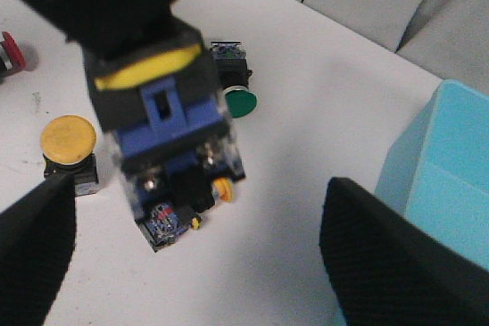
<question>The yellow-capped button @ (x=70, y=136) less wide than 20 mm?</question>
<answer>No.</answer>
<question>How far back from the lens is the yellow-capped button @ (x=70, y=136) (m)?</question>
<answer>About 0.33 m from the camera.</answer>
